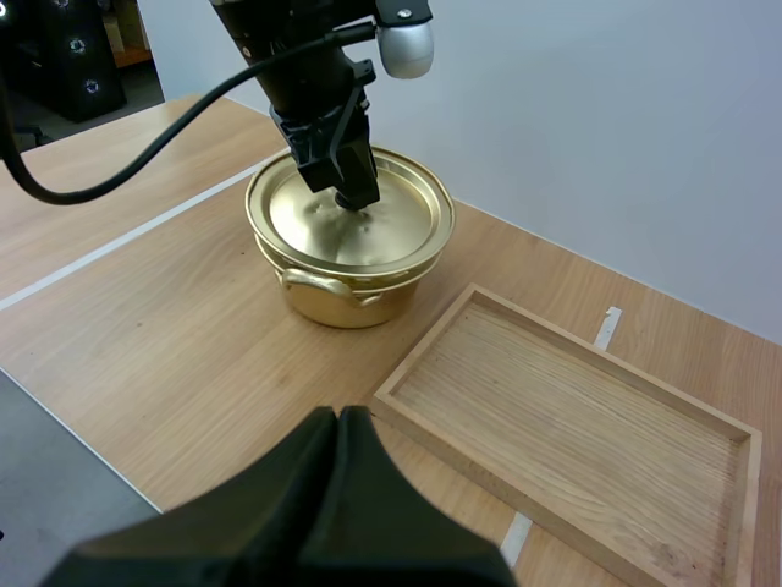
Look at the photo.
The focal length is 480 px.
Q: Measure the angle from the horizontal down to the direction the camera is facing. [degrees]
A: 45 deg
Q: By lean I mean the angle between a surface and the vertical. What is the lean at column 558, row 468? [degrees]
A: 90 deg
